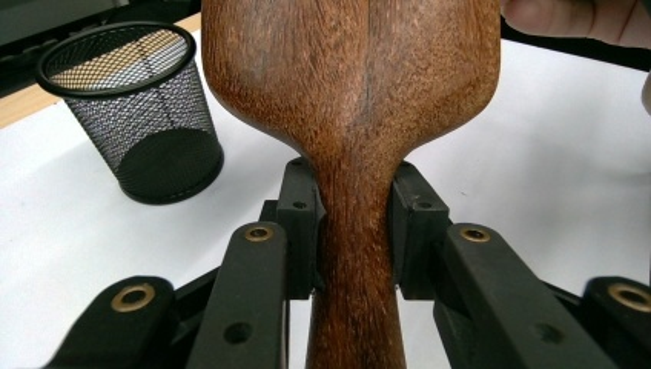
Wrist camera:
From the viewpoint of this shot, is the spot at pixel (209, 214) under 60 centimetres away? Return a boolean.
true
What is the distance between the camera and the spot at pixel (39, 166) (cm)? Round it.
28 centimetres
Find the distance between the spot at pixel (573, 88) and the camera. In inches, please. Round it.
14 inches
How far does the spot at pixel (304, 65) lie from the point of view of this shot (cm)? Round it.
9 centimetres
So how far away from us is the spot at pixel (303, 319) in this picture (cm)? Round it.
20 centimetres
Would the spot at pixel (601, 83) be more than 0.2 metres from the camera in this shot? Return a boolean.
true
